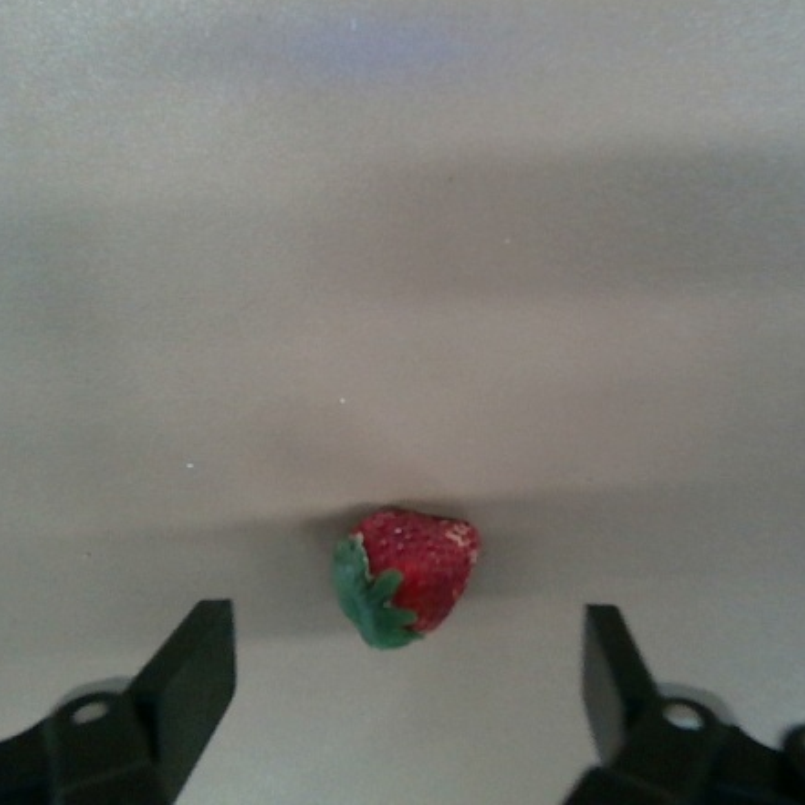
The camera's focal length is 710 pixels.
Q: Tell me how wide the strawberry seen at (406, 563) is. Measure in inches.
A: 1.2
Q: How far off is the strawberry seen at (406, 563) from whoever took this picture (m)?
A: 0.166
